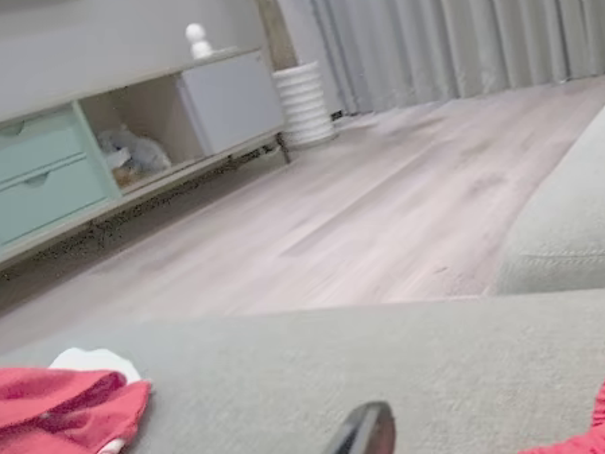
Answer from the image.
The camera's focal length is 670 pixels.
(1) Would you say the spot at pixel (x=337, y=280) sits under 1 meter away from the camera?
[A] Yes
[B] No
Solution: [B] No
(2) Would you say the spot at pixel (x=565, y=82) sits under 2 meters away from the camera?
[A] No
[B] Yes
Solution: [A] No
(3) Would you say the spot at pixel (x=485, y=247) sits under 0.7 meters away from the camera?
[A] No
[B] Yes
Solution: [A] No
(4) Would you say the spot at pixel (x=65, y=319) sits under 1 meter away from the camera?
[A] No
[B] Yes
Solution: [A] No
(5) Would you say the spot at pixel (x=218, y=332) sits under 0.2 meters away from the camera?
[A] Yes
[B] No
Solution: [B] No
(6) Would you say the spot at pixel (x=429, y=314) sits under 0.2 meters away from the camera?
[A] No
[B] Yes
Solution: [A] No
